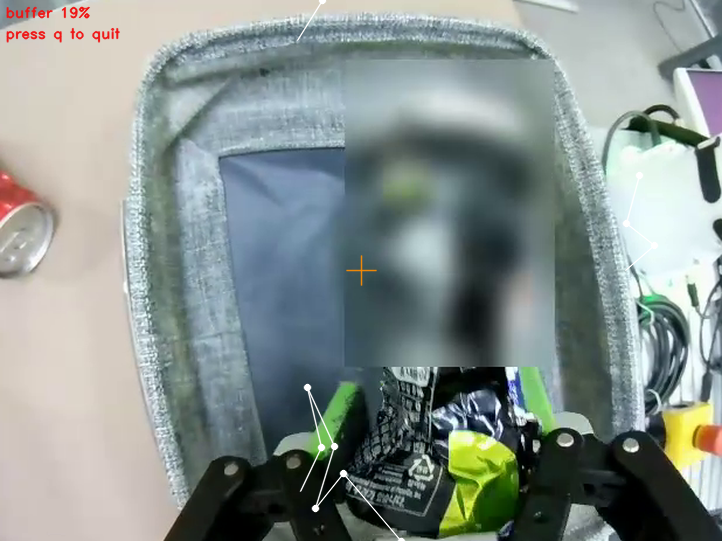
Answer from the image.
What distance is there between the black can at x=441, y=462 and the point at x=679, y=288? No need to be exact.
About 485 mm.
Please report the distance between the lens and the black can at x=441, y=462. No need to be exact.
About 106 mm.
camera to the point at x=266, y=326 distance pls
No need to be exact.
About 232 mm.
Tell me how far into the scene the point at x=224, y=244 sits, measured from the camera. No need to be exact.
About 229 mm.
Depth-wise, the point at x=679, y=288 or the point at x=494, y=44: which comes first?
The point at x=494, y=44.
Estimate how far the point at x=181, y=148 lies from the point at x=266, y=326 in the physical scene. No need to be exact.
About 111 mm.
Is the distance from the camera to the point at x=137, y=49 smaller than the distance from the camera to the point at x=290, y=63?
No.
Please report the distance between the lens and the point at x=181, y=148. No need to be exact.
About 214 mm.
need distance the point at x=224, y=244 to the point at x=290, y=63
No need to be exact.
About 105 mm.
